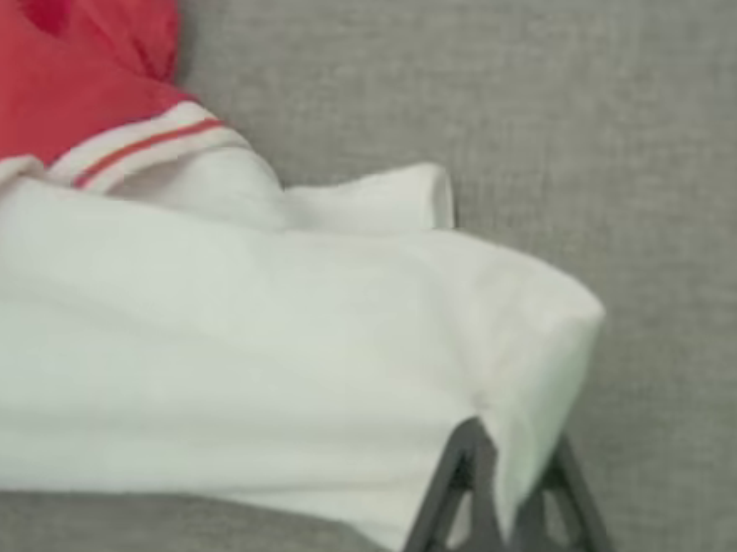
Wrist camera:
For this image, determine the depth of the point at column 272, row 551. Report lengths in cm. 13.9 centimetres
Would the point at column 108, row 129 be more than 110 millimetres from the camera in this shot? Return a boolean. true
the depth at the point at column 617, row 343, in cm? 14.3 centimetres
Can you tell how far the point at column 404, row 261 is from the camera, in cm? 13.0 centimetres
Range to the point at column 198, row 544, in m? 0.142 metres
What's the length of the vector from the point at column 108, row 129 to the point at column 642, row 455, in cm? 12.8 centimetres
